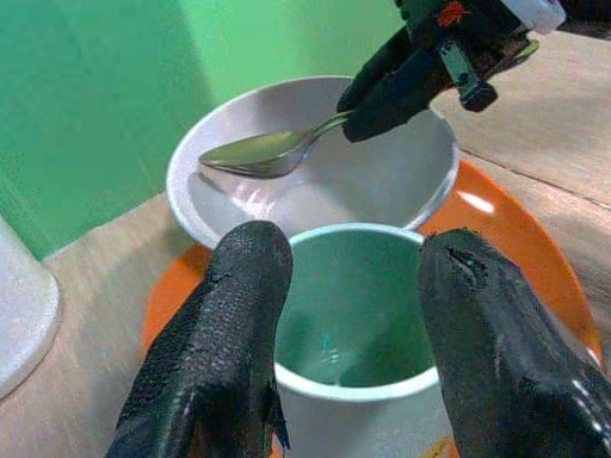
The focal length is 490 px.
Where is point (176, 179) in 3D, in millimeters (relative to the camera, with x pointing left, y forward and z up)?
(72, 271, 28)

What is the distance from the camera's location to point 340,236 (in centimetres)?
19.7

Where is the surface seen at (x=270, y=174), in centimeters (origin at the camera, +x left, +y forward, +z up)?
(2.2, 30.3, 3.4)

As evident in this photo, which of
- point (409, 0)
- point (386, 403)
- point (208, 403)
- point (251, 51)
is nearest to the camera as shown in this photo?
point (208, 403)

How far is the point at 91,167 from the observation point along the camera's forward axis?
35.0cm

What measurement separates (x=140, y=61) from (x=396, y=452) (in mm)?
296

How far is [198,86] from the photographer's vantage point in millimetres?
371

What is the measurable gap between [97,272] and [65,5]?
0.174m

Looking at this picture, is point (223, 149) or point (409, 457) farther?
point (223, 149)

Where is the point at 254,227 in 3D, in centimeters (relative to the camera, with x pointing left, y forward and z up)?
(1.0, 9.2, 0.0)

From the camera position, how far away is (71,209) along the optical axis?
356mm

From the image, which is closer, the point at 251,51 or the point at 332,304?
the point at 332,304

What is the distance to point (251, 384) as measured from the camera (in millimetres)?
65

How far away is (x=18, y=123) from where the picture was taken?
30.7 cm

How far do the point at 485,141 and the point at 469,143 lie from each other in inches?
0.50

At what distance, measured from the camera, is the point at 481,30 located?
19.2 cm

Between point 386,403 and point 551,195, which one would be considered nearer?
point 386,403

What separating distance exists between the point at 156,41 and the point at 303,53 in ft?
0.439

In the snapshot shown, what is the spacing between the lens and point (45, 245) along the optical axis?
358 mm

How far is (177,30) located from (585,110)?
33.9 centimetres

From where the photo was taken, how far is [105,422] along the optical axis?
0.843 feet

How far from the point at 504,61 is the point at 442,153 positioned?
7.4 centimetres

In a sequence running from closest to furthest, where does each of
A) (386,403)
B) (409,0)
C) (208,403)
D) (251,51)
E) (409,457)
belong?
(208,403) < (386,403) < (409,457) < (409,0) < (251,51)
